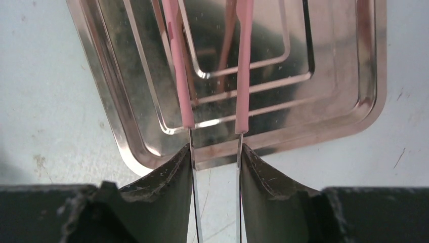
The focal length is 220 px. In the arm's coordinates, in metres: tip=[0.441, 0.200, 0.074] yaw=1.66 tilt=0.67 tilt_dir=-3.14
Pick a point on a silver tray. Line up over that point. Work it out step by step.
Silver tray: pixel (344, 116)
Going straight down, the gripper lands at: (211, 125)
Offset right in the picture: about 0.134 m
Offset up in the picture: about 0.006 m
Picture right, in the arm's axes = (cos(yaw), sin(yaw)) = (cos(1.66), sin(1.66)) = (-0.089, 0.996)
Picture up, in the arm's axes = (-sin(yaw), cos(yaw)) = (-0.996, -0.089)
Move = offset right * picture right + offset up * picture up = 0.134 * (-0.089, 0.996) + 0.006 * (-0.996, -0.089) = (-0.018, 0.133) m
Goal = tip + move = (0.441, 0.200) + (-0.018, 0.133) = (0.423, 0.333) m
Length of the move = sqrt((-0.018)^2 + 0.133^2) = 0.134 m
Lined up already (within 0.02 m)? 0.134 >= 0.02, so no
